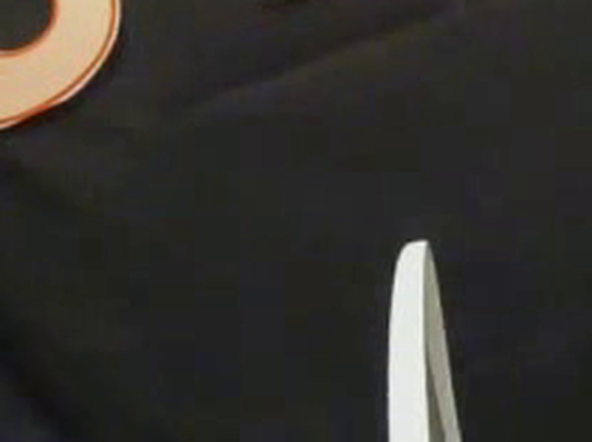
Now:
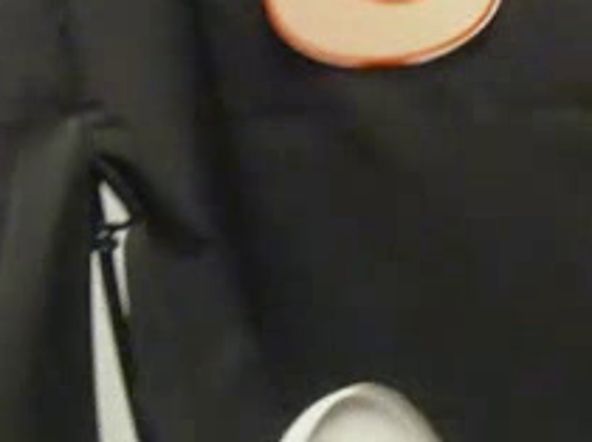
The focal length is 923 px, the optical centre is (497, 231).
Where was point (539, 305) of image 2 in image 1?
[278, 294]
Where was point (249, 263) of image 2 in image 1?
[4, 343]
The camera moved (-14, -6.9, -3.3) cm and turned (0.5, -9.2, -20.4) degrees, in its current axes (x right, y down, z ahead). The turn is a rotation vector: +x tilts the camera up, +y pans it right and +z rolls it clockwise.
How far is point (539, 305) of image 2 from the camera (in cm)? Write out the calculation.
In image 1: (278, 294)
Lens distortion: too large to triangulate
Depth ≈ 103.1 cm
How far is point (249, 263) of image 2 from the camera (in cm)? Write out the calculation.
In image 1: (4, 343)
Lens distortion: too large to triangulate
Depth ≈ 110.3 cm
